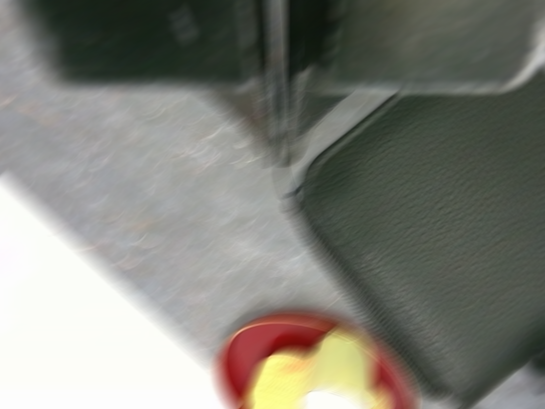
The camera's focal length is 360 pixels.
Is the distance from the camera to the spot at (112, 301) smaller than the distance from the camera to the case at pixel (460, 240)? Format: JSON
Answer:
{"estimate": false}
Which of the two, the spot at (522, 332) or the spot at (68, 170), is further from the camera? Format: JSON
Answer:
{"estimate": "spot at (68, 170)"}
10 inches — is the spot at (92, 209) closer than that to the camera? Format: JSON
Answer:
{"estimate": false}
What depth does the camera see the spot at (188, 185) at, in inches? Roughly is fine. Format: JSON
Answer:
{"estimate_in": 19}
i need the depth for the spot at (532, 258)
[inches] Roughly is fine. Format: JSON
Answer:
{"estimate_in": 5}
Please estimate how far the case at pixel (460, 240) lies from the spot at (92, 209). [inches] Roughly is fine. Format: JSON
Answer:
{"estimate_in": 21}
